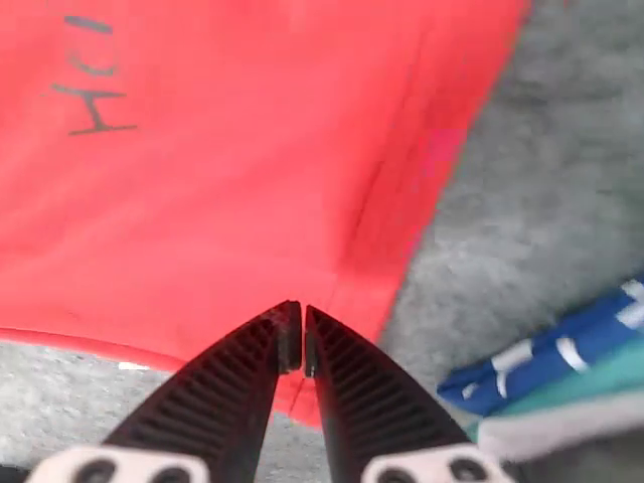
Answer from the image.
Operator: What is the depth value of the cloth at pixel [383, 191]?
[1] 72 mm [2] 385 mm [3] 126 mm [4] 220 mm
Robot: [3]
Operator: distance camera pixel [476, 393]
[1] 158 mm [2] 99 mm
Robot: [1]
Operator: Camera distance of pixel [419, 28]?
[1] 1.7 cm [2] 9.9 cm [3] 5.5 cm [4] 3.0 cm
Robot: [2]
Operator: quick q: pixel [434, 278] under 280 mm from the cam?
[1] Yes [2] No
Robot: [1]
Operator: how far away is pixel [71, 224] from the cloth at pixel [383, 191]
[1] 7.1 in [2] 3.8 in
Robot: [2]
